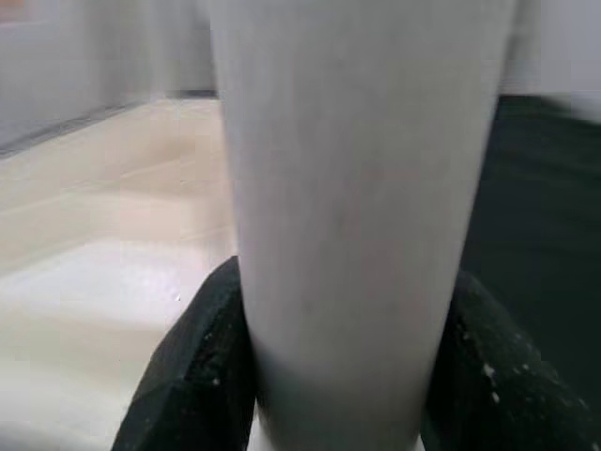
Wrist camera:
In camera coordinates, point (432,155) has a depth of 51 mm.
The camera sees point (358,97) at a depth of 48 mm.
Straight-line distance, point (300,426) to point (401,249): 38 mm.
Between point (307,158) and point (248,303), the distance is 27 mm.
